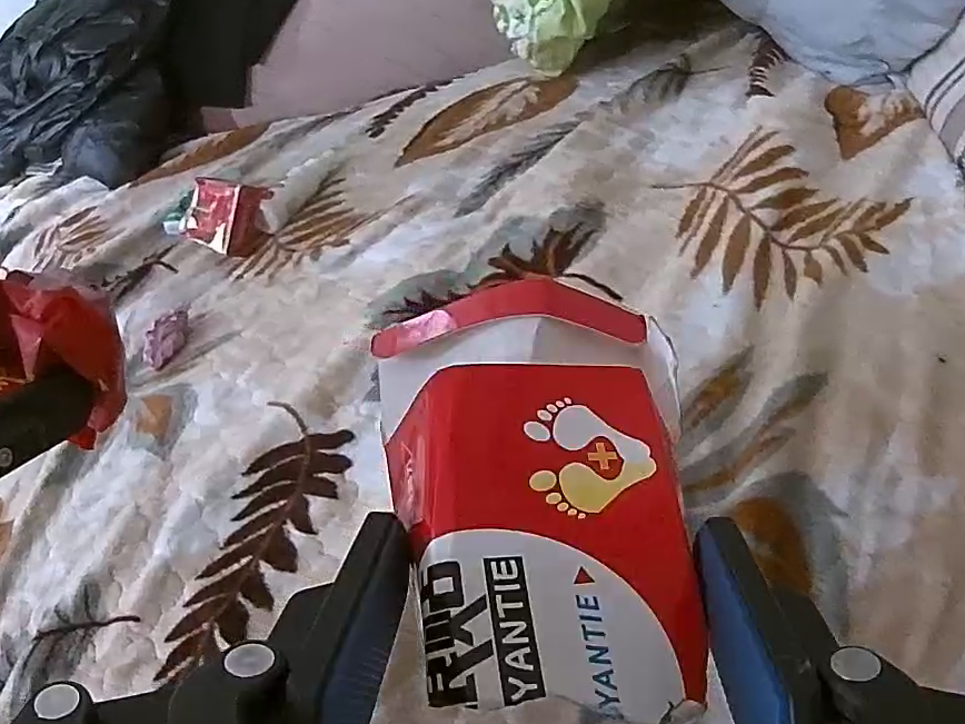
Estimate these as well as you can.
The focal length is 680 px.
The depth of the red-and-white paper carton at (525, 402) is 12.4 centimetres.
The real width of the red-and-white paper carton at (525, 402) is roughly 4.9 centimetres.
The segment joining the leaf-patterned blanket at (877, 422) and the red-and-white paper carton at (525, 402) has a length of 19.4 centimetres.
